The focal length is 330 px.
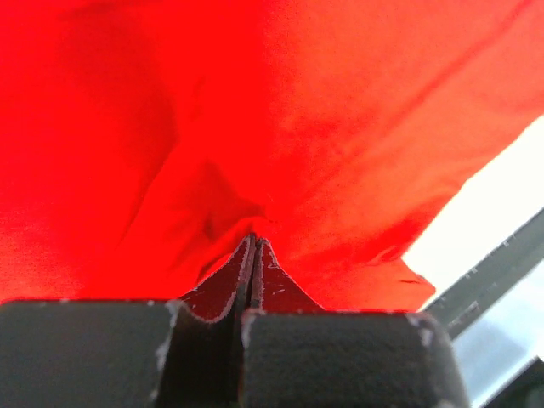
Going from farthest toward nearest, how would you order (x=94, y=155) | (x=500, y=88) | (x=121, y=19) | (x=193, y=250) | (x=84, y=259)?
1. (x=500, y=88)
2. (x=193, y=250)
3. (x=84, y=259)
4. (x=94, y=155)
5. (x=121, y=19)

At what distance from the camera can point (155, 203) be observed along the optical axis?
18.1 cm

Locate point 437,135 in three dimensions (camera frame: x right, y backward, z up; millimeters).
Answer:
(129, -256, 55)

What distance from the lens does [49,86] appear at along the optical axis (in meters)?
0.135

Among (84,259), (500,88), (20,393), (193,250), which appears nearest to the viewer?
(20,393)

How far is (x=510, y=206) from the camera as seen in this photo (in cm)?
36.5

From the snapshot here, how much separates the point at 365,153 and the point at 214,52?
12.4cm

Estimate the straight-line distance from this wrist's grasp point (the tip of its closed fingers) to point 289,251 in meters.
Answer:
0.100

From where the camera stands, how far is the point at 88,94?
0.142m

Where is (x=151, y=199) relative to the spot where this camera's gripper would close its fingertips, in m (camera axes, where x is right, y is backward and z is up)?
(-0.059, -0.031, 0.021)

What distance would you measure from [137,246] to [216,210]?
0.049 meters

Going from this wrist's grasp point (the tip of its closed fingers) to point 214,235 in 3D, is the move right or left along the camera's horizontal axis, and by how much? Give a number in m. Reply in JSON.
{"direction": "left", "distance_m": 0.029}

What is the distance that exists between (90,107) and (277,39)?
95 millimetres

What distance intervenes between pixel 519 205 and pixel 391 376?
0.442 meters

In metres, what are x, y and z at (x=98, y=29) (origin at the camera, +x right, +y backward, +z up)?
(-0.070, -0.133, 0.072)

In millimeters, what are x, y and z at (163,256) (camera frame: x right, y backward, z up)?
(-63, -196, -29)

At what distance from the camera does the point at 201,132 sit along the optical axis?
0.175 m

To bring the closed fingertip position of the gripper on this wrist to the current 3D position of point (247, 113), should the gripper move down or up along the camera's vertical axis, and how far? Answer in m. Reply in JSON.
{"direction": "up", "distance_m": 0.068}

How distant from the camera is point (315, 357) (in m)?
0.031

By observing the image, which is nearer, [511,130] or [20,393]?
[20,393]

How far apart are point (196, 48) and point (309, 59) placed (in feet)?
0.204

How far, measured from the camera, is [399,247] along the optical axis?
291 millimetres

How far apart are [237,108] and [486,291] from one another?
43.7cm

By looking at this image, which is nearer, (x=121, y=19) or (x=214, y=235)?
(x=121, y=19)

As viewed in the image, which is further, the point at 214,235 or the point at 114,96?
the point at 214,235

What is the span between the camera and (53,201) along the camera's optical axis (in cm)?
15.7

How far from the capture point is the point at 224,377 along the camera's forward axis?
62mm
